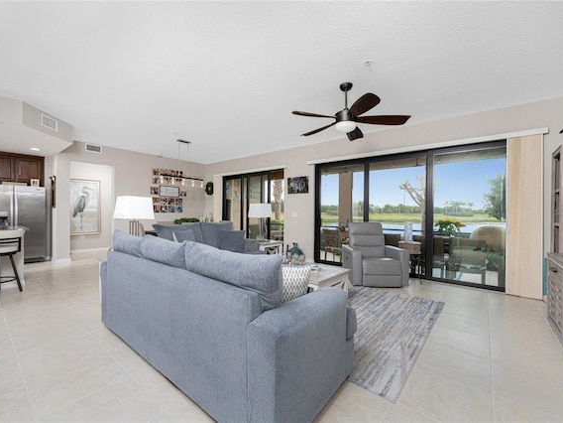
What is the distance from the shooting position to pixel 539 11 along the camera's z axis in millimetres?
2092

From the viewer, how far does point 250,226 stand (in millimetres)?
7557

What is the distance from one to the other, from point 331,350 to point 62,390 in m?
1.77

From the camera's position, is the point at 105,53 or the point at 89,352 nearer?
the point at 89,352

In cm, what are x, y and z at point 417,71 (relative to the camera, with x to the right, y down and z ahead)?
(148, -152, 295)

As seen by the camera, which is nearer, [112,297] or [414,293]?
[112,297]

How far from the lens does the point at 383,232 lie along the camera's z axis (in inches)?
185

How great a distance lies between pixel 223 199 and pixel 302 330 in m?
7.07

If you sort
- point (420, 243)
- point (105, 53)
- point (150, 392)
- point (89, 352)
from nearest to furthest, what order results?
1. point (150, 392)
2. point (89, 352)
3. point (105, 53)
4. point (420, 243)

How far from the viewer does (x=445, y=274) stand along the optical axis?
4.50 metres

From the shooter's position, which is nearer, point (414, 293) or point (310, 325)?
point (310, 325)

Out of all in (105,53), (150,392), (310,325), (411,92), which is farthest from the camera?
(411,92)

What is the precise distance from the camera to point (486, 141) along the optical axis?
4.11m

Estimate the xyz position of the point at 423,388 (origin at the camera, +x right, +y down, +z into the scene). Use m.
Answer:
(0.95, 1.19, 1.82)

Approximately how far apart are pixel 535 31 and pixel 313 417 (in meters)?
3.40

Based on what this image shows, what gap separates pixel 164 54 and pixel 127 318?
2.49 m

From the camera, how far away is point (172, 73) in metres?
2.98

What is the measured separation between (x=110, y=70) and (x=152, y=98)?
769 mm

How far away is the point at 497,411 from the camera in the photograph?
162 cm

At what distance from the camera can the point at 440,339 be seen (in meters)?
2.51

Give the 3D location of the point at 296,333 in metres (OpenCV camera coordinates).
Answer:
(0.07, 0.58, 1.27)

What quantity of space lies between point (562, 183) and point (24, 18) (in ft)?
17.8

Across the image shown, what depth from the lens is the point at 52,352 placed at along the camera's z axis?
214cm
